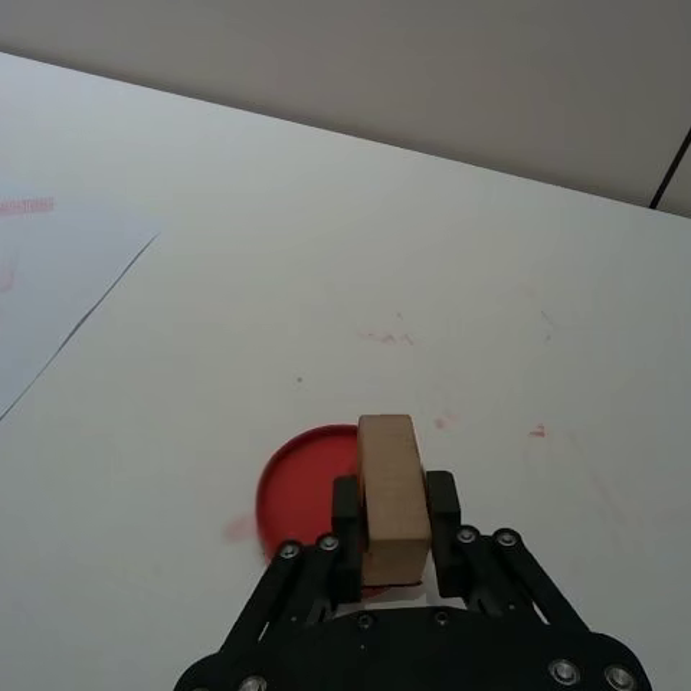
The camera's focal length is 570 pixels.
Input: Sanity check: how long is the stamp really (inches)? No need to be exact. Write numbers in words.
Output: two inches
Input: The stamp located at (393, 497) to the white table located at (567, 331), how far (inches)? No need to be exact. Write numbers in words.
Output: seven inches
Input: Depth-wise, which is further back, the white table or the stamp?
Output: the white table
